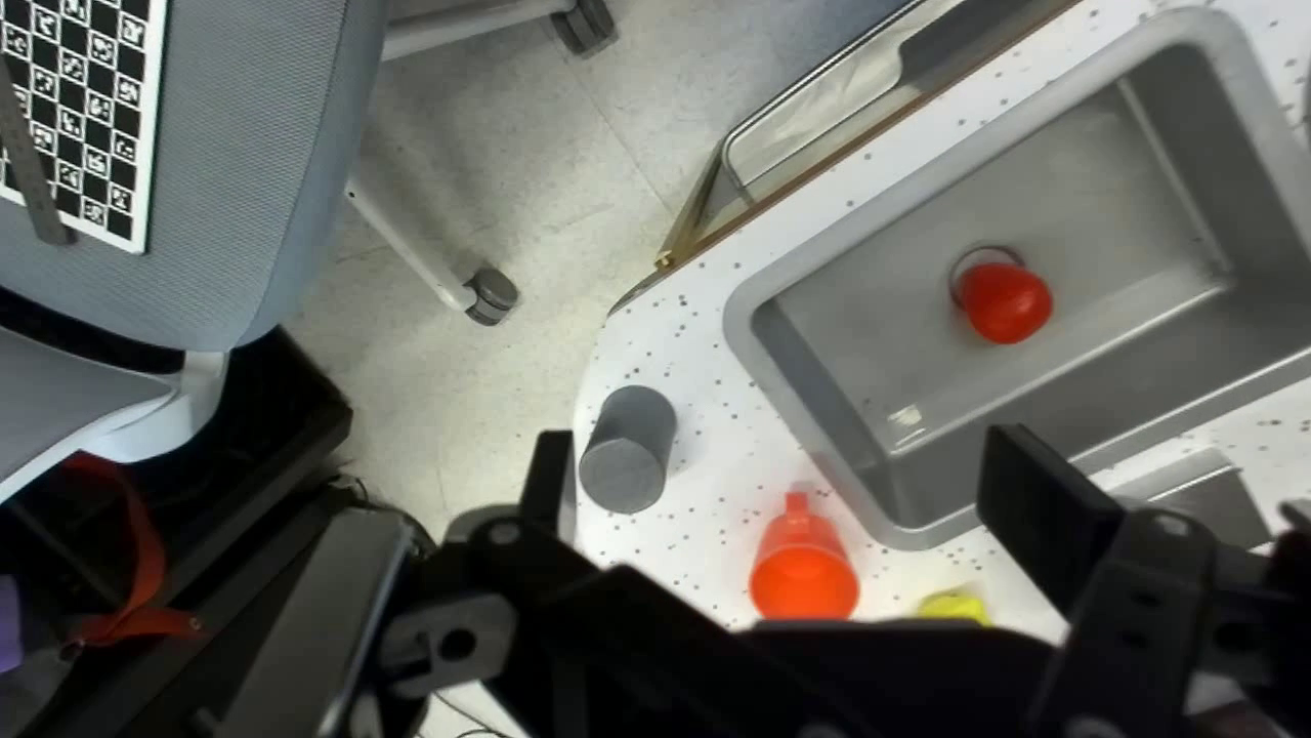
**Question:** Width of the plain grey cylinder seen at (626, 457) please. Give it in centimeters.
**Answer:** 3.9 cm.

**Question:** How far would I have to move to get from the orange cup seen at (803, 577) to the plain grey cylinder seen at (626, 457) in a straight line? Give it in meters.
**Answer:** 0.117 m.

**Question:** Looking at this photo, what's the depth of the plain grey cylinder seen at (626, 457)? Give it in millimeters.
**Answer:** 354 mm.

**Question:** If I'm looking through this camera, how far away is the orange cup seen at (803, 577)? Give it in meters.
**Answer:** 0.388 m.

